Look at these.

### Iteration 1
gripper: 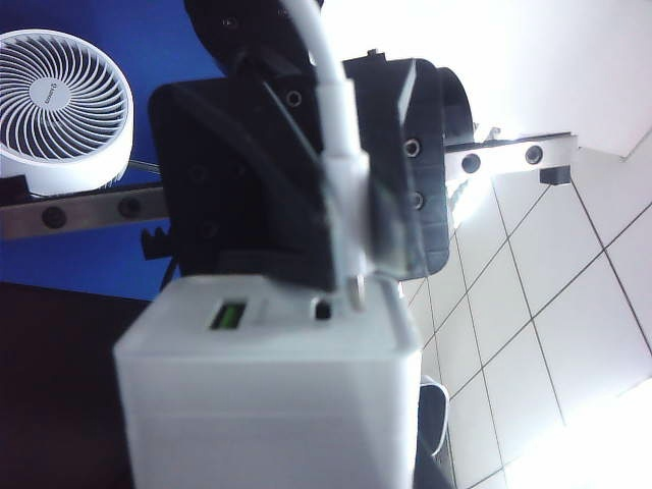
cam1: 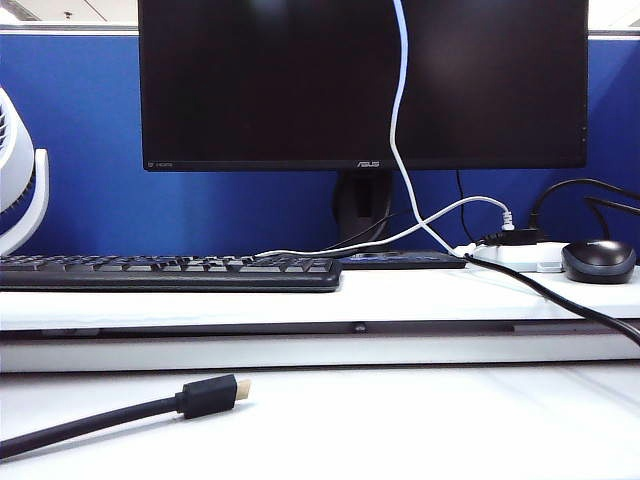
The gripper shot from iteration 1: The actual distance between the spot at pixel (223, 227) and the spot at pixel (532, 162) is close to 13.7 centimetres.

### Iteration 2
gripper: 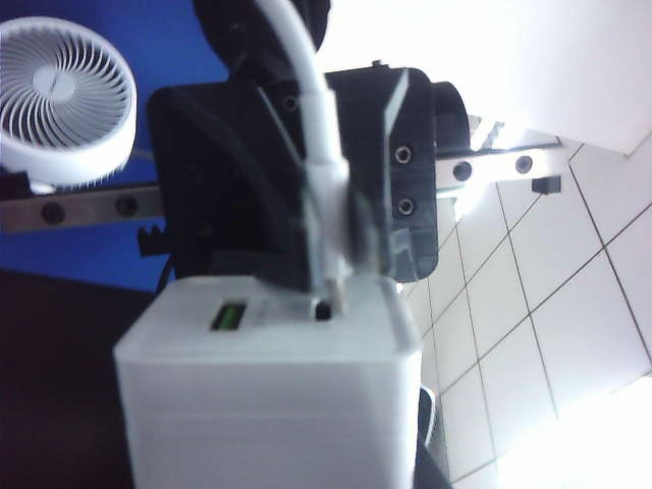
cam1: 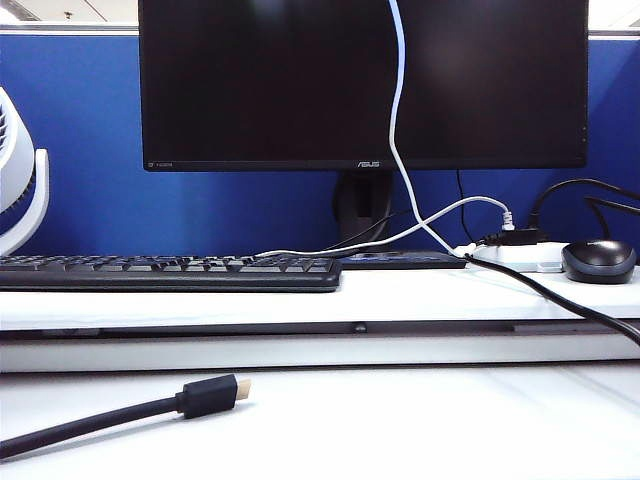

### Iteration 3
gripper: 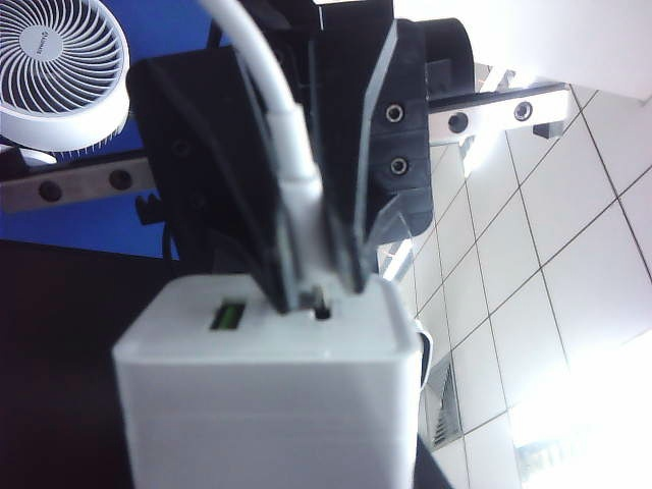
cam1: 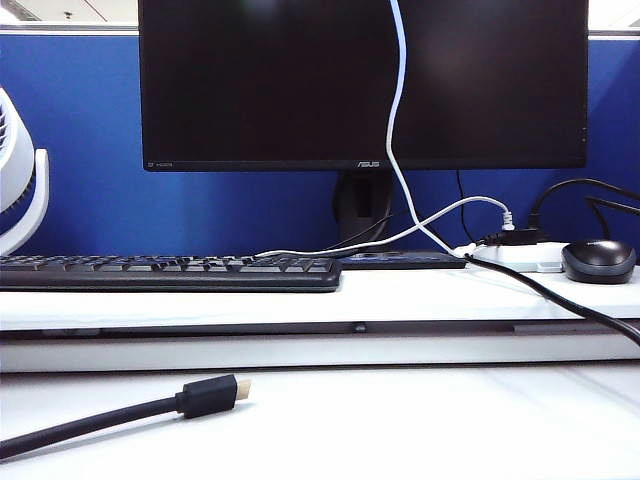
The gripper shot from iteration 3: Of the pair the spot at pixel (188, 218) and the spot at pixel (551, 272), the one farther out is the spot at pixel (551, 272).
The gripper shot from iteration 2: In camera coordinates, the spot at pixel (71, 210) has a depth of 16.5 centimetres.
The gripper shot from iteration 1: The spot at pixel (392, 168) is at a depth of 10.2 centimetres.
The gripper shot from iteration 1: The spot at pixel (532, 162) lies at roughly 20.0 centimetres from the camera.
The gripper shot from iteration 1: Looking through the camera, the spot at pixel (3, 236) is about 15.8 centimetres away.
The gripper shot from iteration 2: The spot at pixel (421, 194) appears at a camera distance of 16.6 centimetres.
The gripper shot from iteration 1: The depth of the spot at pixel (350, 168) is 9.0 centimetres.
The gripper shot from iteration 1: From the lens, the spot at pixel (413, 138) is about 16.3 centimetres away.
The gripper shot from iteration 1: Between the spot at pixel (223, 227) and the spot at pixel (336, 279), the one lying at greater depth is the spot at pixel (223, 227).
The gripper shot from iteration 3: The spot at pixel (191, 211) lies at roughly 14.5 centimetres from the camera.
